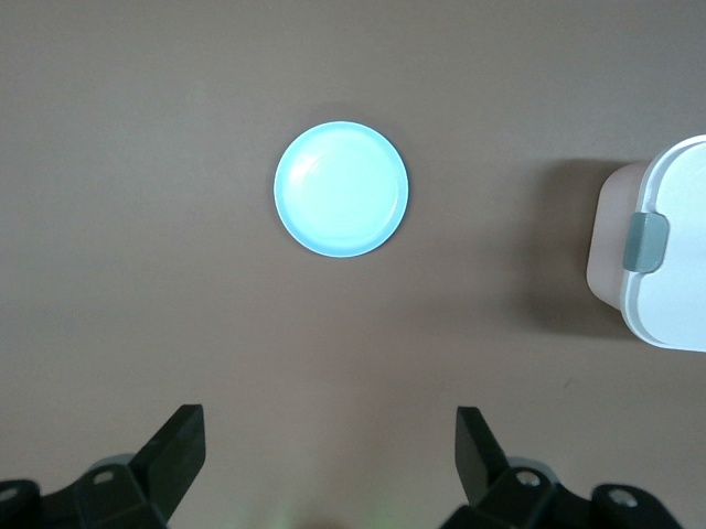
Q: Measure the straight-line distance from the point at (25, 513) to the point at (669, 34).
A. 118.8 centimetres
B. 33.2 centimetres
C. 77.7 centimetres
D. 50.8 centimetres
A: C
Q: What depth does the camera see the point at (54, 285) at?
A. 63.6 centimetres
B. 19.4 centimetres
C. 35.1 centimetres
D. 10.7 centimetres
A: A
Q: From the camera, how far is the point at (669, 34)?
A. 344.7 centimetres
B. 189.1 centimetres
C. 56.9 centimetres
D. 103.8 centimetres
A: C
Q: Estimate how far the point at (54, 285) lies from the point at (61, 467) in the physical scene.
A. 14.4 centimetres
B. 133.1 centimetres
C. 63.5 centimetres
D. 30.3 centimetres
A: D
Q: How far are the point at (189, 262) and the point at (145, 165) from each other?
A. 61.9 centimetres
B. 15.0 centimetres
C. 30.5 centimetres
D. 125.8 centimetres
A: B
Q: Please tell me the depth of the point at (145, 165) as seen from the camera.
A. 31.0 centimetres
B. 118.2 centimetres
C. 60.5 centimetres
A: C
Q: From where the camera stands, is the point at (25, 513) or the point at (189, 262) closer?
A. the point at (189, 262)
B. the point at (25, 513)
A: B
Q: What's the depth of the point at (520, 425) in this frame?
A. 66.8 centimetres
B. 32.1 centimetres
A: A
